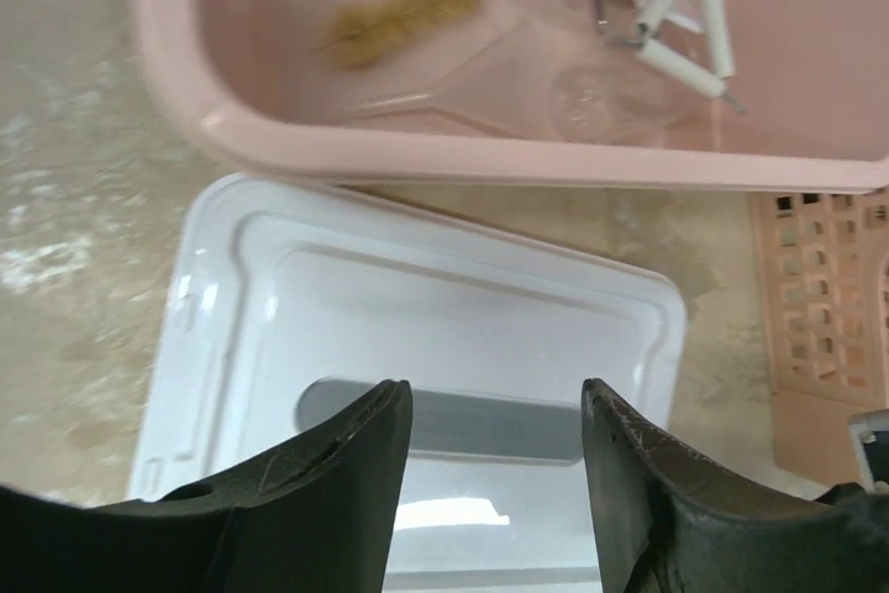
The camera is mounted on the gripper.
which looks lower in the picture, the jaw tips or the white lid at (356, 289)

the jaw tips

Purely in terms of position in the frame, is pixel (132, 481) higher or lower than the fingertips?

lower

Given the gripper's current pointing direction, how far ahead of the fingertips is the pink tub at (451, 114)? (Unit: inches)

about 7.4in

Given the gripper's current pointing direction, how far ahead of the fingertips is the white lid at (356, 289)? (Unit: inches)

about 4.3in

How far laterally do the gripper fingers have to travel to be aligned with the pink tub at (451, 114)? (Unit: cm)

left 3.1cm

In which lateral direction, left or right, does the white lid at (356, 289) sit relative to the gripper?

left

